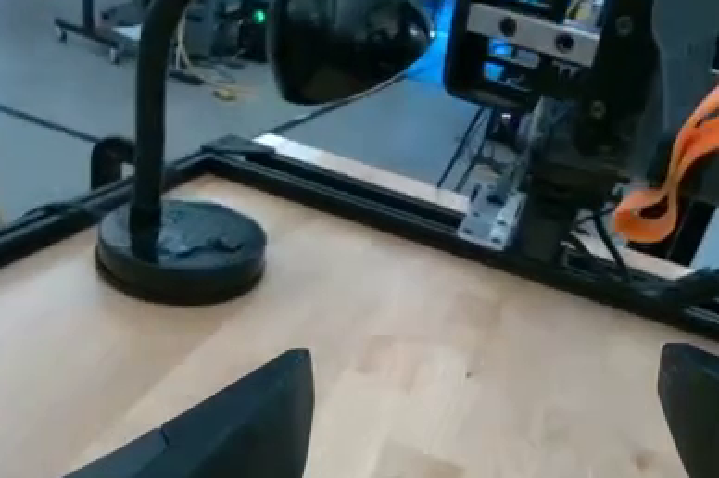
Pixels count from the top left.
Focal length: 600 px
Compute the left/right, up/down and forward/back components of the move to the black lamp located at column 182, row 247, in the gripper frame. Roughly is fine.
Left: 20 centimetres; down: 9 centimetres; forward: 33 centimetres
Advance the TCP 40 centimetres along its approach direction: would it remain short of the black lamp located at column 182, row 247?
No
